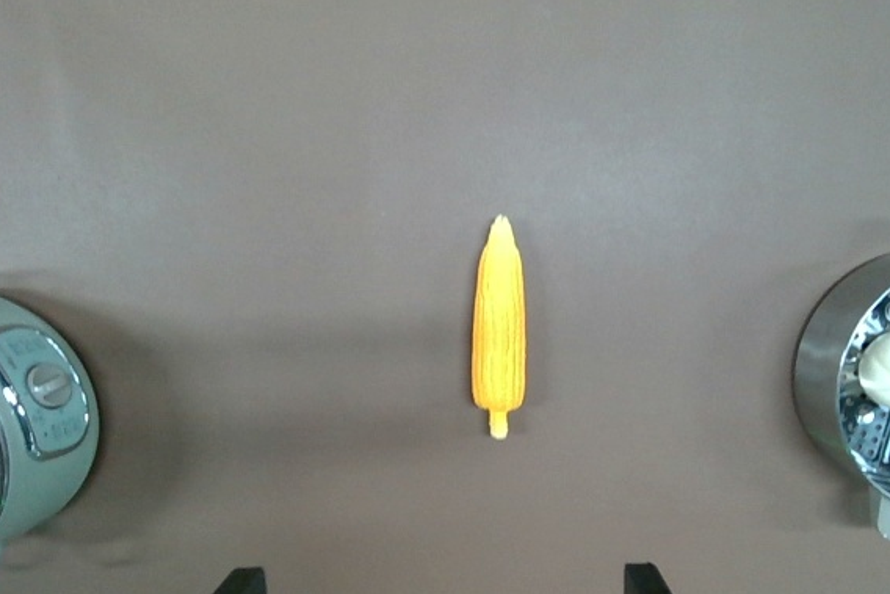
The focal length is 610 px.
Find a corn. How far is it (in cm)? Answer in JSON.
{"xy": [500, 301], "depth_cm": 55.0}
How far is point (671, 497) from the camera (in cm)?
62.0
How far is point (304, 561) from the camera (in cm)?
63.9
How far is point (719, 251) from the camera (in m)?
0.57
